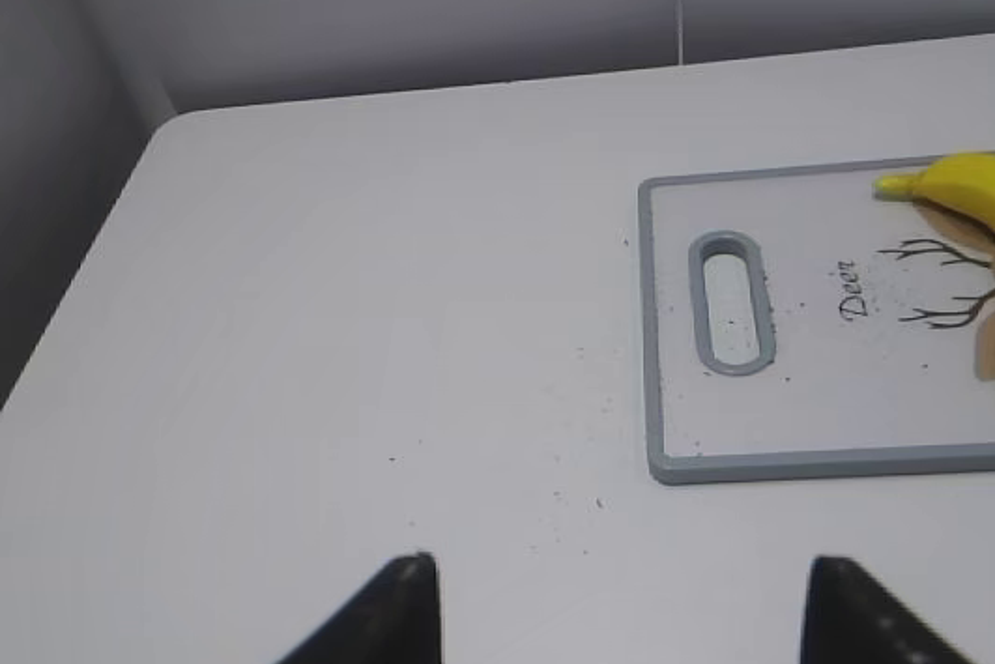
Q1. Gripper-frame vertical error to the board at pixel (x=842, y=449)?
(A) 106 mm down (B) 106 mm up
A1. (A)

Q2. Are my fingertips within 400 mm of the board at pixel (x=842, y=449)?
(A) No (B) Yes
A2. (B)

